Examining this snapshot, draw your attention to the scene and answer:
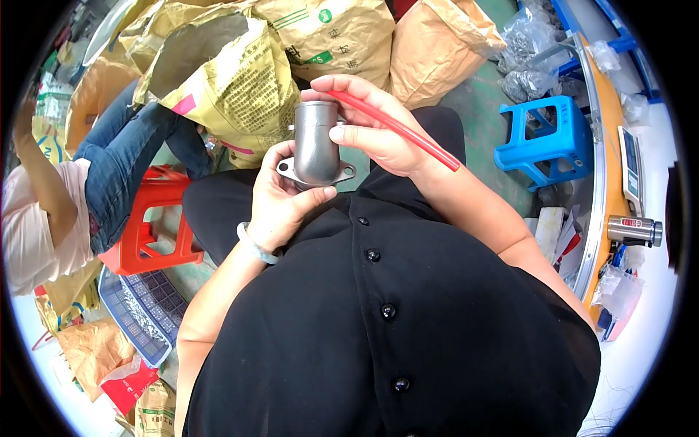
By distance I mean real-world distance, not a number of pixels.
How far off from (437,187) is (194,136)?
0.675 metres

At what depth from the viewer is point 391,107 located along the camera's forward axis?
17.8 centimetres

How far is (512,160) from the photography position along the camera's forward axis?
0.812 meters

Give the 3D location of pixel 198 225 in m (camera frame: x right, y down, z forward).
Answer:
(-0.294, 0.014, 0.391)

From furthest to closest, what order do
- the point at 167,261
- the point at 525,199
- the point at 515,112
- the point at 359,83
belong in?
1. the point at 525,199
2. the point at 515,112
3. the point at 167,261
4. the point at 359,83

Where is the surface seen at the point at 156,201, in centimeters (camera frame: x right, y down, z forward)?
(-58.6, -5.4, 52.4)

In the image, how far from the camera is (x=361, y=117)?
214 mm

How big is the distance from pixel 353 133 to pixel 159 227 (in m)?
1.124

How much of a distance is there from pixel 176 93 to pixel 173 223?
75.5cm

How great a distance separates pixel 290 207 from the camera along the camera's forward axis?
22.7 cm

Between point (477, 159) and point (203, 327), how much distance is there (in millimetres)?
1157

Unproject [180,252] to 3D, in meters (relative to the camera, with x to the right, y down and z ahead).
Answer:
(-0.623, 0.132, 0.689)

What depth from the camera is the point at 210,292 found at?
0.747 ft

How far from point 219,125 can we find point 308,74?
0.373 meters

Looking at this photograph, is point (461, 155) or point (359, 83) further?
point (461, 155)

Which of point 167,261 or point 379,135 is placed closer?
point 379,135

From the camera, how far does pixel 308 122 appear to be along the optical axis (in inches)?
7.93

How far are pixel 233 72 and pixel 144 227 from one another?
3.040 feet

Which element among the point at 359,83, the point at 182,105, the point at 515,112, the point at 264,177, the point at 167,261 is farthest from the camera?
the point at 515,112

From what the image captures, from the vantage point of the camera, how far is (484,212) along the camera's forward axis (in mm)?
219

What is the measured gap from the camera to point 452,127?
1.329ft

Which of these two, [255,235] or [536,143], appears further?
[536,143]

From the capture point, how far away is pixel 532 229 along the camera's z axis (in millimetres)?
856
